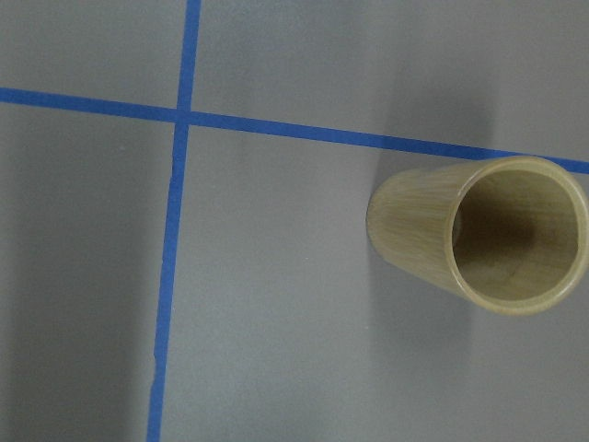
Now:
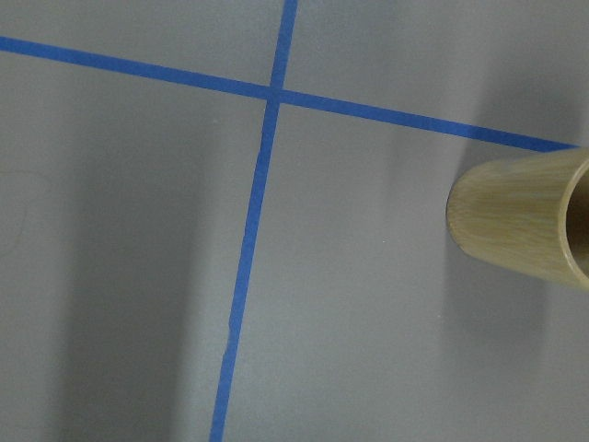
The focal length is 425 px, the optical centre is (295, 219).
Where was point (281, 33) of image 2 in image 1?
[184, 54]
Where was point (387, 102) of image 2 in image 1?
[299, 118]
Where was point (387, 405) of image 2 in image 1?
[322, 418]
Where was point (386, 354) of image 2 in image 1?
[317, 369]
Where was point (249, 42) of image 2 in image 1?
[152, 65]
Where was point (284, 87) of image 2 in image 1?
[192, 108]
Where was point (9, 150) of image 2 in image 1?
out of view
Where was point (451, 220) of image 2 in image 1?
[370, 232]
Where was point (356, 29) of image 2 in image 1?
[261, 45]
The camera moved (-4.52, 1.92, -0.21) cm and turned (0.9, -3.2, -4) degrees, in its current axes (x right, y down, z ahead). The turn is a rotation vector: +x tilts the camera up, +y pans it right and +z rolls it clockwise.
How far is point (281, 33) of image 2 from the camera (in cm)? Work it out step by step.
Same point in image 1: (184, 54)
Lens distortion: small
Corrected for the turn = (184, 54) rotated by (-0.9, 3.2, 4) degrees = (221, 57)
Disparity in x = 221 - 281 = -60 px
Pixels from centre = 221 - 295 = -74 px
Depth = (focal length × move right - pixels from centre × move ahead) / disparity = (425 × (-4.52) - (-74) × (-0.21)) / (-60) = (-1921 - 15.54) / (-60) = -1936.54 / (-60) = 32.3 cm
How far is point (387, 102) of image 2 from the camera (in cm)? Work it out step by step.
Same point in image 1: (299, 118)
Lens distortion: small
Corrected for the turn = (299, 118) rotated by (-0.9, 3.2, 4) degrees = (330, 126)
Disparity in x = 330 - 387 = -57 px
Pixels from centre = 330 - 295 = 35 px
Depth = (focal length × move right - pixels from centre × move ahead) / disparity = (425 × (-4.52) - 35 × (-0.21)) / (-57) = (-1921 - (-7.35)) / (-57) = -1913.65 / (-57) = 33.6 cm
